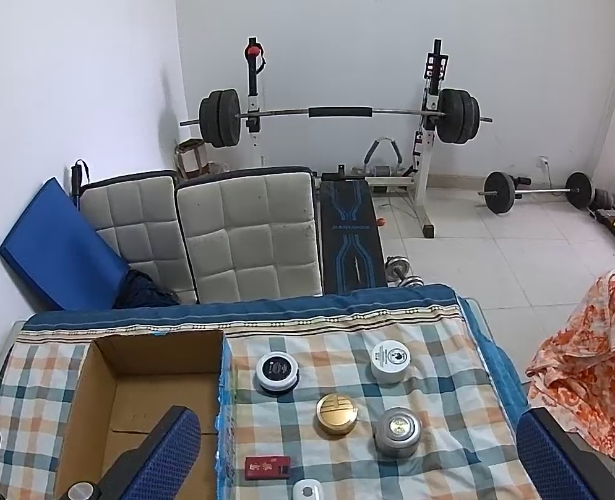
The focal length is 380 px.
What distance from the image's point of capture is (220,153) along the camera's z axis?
245.5cm

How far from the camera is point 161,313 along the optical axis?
0.82 meters

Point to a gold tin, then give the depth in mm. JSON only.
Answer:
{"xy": [337, 414], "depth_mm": 586}

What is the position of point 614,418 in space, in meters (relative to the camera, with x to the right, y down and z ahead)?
(0.876, 0.460, 0.749)

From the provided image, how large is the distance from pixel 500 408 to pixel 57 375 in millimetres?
909

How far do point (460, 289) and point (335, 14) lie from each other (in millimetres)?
1807

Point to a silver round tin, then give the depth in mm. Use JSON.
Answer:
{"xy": [398, 431], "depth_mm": 533}

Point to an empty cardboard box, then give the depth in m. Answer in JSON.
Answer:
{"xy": [135, 401], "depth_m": 0.637}

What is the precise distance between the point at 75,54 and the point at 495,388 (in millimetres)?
1663

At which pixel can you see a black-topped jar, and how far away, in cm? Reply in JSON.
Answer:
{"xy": [277, 372], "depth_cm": 66.2}

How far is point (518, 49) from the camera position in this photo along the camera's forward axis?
2063mm

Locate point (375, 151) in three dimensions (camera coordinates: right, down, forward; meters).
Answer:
(0.454, -0.683, 2.544)

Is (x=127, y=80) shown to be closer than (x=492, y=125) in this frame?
Yes

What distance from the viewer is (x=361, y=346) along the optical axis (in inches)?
28.29

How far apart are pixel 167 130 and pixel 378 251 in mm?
1440

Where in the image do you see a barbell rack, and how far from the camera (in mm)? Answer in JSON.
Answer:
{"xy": [341, 112], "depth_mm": 2078}

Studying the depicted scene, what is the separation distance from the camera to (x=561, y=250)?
2173 millimetres

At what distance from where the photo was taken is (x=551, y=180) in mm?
2708

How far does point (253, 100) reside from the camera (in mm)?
2099

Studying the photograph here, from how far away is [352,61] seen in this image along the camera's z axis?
2218 mm

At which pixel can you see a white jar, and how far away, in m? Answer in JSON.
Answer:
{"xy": [390, 361], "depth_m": 0.650}

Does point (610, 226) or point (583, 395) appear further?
point (610, 226)

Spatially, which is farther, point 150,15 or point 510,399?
point 150,15
